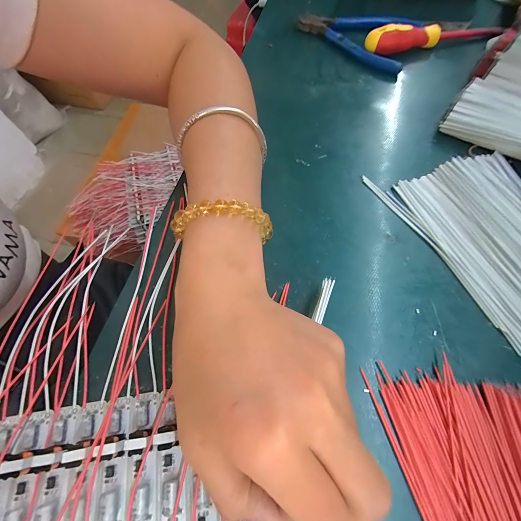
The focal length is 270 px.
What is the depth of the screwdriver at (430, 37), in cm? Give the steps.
Edge pixels: (366, 50), (502, 28)
Actual size across the view ≈ 13.8 cm
Apparent size = √((502 - 366)² + (50 - 28)²) = 138 px
Distance = focal length × actual size / apparent size = 270 × 13.8 / 138 = 27.0 cm
